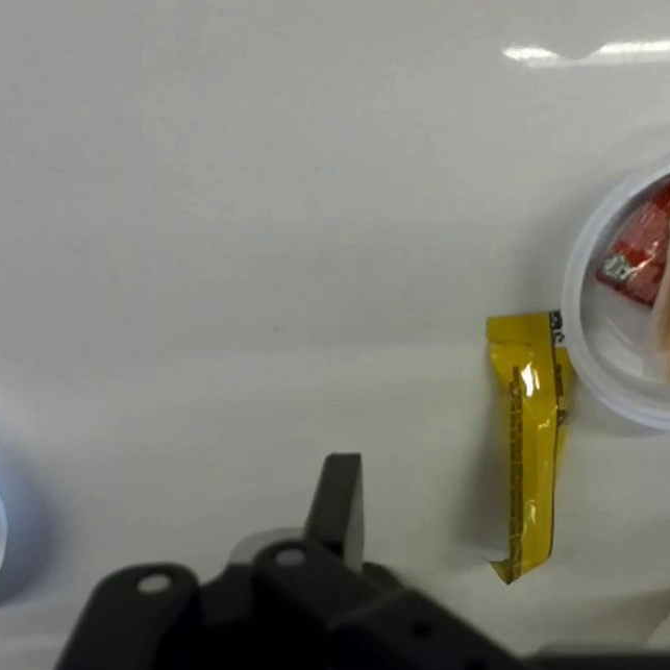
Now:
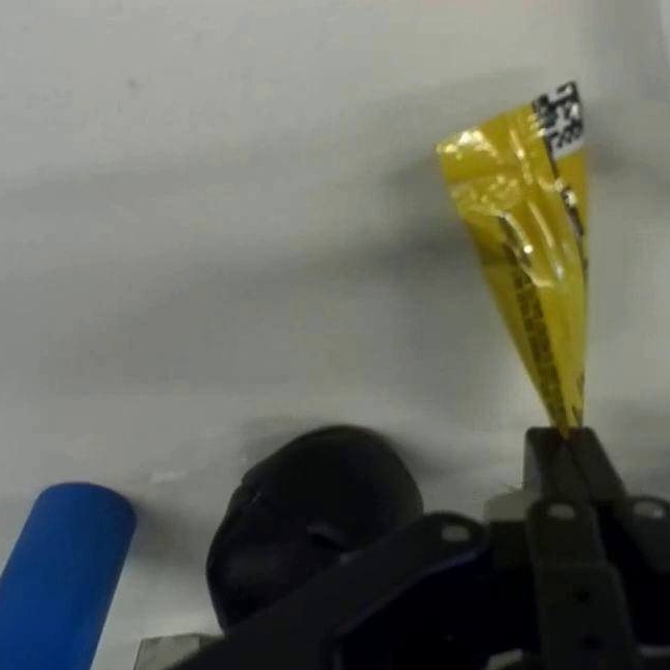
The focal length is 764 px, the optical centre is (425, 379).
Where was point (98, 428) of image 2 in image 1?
[190, 553]
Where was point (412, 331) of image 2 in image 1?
[431, 495]
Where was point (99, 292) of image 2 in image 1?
[220, 452]
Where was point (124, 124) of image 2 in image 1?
[267, 348]
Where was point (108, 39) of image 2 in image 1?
[271, 300]
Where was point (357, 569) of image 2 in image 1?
on the gripper
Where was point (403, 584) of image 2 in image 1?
on the gripper
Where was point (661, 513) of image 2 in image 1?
on the gripper
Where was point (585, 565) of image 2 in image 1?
on the gripper
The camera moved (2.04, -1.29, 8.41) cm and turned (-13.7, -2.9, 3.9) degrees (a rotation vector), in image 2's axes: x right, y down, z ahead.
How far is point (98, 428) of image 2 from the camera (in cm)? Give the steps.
Match in image 1: (190, 553)
Lens distortion: small
With the camera's turn undone = (190, 553) rotated by (13.7, 2.9, -3.9) degrees = (243, 380)
Disparity in x = 243 - 98 = 145 px
Pixels from centre = 243 - 425 = -182 px
Depth = (focal length * move right - pixels from centre * move ahead) / disparity = (764 * 2.04 - (-182) * 8.41) / 145 = (1558.56 - (-1530.62)) / 145 = 3089.18 / 145 = 21.3 cm
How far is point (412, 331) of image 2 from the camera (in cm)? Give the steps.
Match in image 1: (431, 495)
Lens distortion: small
With the camera's turn undone = (431, 495) rotated by (13.7, 2.9, -3.9) degrees = (471, 309)
Disparity in x = 471 - 412 = 59 px
Pixels from centre = 471 - 425 = 46 px
Depth = (focal length * move right - pixels from centre * move ahead) / disparity = (764 * 2.04 - 46 * 8.41) / 59 = (1558.56 - 386.86) / 59 = 1171.7 / 59 = 19.9 cm
